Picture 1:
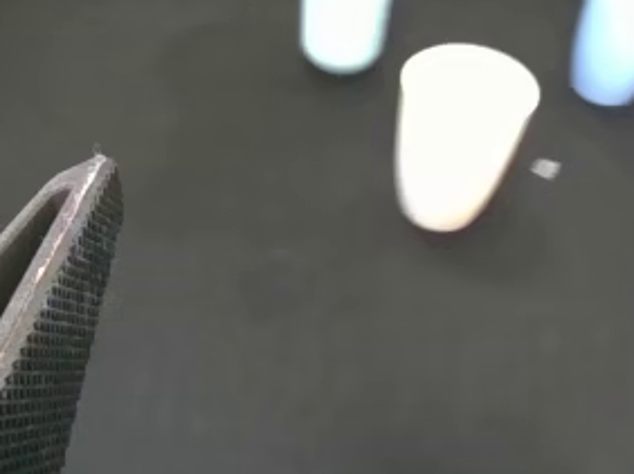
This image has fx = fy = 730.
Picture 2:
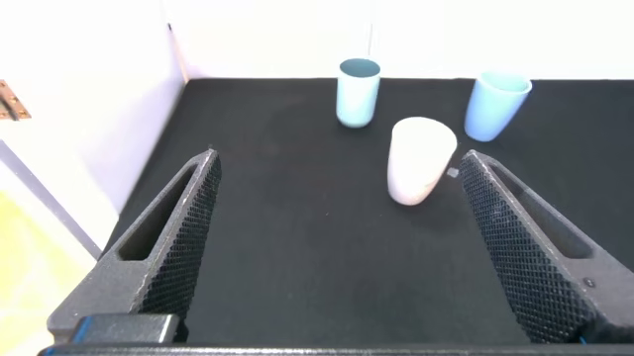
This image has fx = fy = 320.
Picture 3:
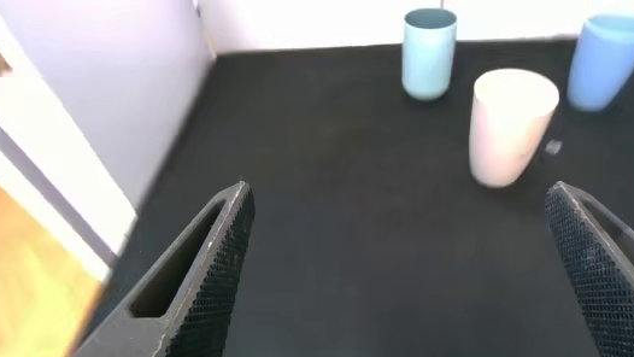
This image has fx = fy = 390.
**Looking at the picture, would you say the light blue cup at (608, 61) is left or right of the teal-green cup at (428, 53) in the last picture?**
Right.

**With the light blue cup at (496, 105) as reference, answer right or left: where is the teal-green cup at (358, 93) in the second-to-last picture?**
Left.

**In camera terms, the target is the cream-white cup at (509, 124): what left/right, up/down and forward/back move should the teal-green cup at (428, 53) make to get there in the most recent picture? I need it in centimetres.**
Right: 5.1 cm / down: 12.2 cm / back: 13.6 cm.

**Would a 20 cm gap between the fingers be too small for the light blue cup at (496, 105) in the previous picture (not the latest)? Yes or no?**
No.

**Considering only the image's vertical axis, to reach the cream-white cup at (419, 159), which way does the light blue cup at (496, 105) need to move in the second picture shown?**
Down.

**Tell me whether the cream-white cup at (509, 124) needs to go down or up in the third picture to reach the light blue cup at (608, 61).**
Up.

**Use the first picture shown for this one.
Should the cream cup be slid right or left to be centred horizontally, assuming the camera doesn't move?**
Left.

